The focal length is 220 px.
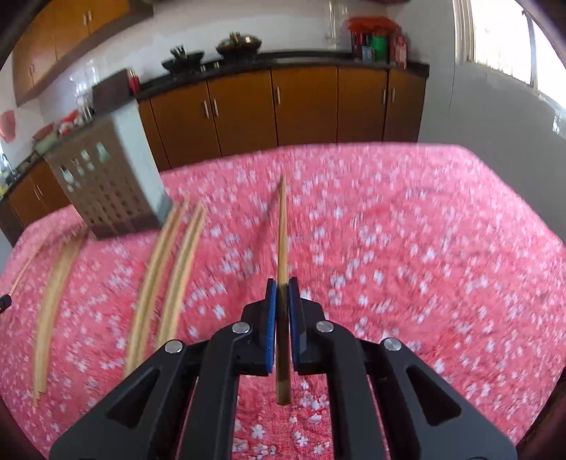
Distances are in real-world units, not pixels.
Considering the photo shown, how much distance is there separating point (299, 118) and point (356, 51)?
35.04 inches

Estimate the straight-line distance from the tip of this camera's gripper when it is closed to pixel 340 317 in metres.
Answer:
0.049

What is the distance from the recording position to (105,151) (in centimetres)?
14.7

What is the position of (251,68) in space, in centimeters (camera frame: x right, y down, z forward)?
(-17.5, -91.0, 97.8)

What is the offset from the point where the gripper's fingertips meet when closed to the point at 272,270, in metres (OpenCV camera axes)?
(-0.010, -0.003, 0.049)

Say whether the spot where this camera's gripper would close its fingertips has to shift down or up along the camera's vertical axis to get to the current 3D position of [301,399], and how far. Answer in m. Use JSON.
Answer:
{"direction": "down", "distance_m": 0.067}

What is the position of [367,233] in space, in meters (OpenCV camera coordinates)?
(0.082, 0.004, 0.200)

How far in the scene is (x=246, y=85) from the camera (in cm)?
104.5

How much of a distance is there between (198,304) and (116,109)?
0.189 m

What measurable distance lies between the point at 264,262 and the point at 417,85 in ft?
5.669

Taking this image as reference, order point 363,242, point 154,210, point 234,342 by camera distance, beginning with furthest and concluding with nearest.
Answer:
point 154,210 → point 363,242 → point 234,342

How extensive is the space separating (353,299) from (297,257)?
6.0 cm

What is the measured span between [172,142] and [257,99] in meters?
0.595

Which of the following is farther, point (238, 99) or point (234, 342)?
point (238, 99)

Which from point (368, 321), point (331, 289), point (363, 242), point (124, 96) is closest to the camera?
point (368, 321)

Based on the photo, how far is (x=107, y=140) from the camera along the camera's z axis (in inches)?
5.51

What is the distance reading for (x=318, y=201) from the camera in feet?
0.790

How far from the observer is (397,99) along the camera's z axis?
1.185 m

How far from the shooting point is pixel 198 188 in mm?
281

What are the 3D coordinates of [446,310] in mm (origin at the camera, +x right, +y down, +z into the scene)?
(132, 65, 131)

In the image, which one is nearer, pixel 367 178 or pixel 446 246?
pixel 446 246

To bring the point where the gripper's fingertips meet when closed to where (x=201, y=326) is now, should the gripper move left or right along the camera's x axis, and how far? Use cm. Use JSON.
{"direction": "left", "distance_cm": 6.1}

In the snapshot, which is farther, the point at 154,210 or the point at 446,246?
the point at 154,210

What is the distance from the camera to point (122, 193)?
186 millimetres

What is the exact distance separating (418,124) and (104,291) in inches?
76.32

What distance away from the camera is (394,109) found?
1236 mm

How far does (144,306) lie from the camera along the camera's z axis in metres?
0.154
